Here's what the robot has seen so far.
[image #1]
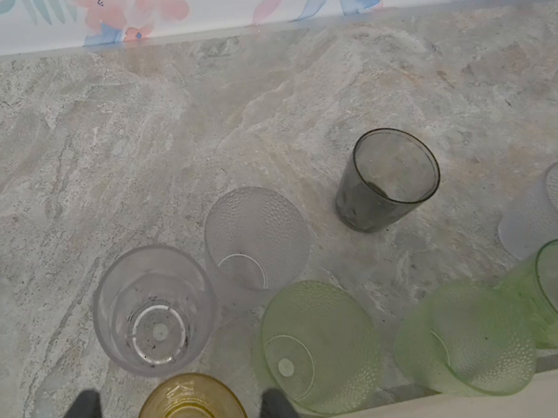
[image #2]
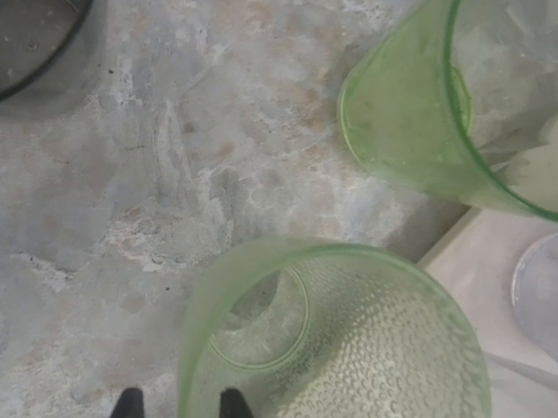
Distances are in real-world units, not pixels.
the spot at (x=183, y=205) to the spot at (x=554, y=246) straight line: 15.2cm
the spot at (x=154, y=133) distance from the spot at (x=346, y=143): 8.0cm
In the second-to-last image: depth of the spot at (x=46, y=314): 33.7cm
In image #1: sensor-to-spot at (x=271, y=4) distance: 55.8cm
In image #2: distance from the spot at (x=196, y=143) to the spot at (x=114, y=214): 4.4cm
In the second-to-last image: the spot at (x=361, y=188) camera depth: 38.0cm
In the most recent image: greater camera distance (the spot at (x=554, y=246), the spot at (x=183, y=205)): the spot at (x=554, y=246)
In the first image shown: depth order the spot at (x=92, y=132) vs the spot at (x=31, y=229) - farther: the spot at (x=92, y=132)
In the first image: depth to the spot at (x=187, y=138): 45.0cm
